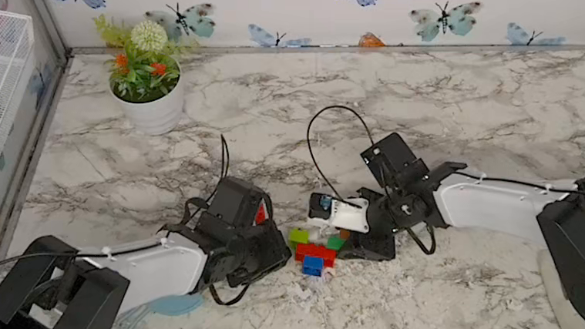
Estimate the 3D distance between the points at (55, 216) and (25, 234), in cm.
5.7
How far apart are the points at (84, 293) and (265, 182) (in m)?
0.57
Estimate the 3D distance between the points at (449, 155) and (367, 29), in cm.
34.3
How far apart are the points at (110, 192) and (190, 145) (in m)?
0.16
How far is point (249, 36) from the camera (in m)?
1.25
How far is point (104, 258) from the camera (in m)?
0.53
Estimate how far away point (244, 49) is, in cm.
126.7
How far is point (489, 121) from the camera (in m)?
1.12
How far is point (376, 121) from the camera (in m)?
1.12
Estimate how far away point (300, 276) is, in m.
0.92
